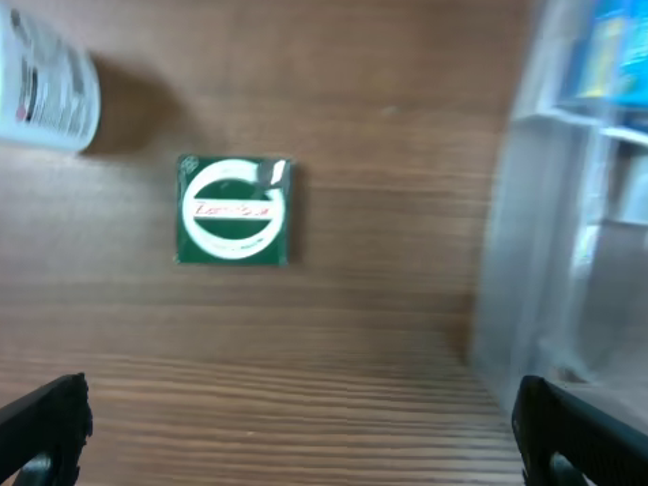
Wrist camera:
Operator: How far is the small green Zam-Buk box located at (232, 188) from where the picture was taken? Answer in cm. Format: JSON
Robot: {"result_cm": 25.1}
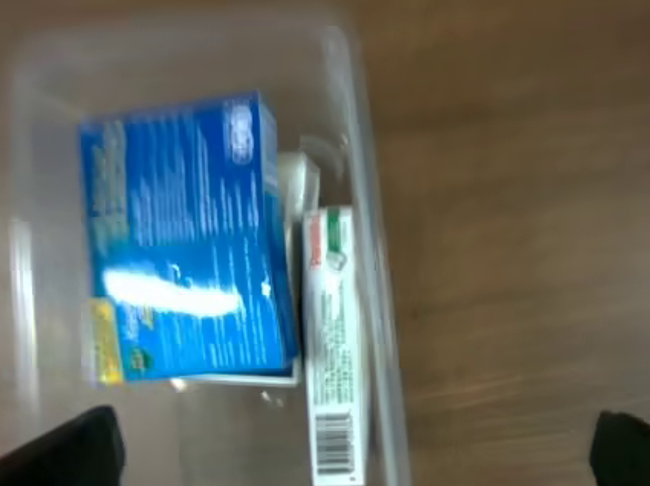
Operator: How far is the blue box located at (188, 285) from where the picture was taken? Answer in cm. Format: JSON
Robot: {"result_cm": 20.0}
